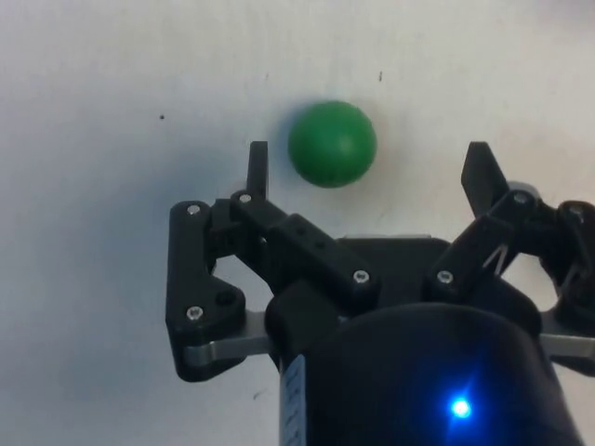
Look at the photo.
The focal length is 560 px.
[request] What is the distance between point (342, 30) and the green ball at (332, 143), measured point to point?
[reply] 5.6 centimetres.
[request] In this picture, how far from the camera is point (580, 181)?
[reply] 33.6 centimetres.
[request] Measure the straight-line distance from point (55, 353) to point (86, 303).
[reply] 5.2 centimetres.
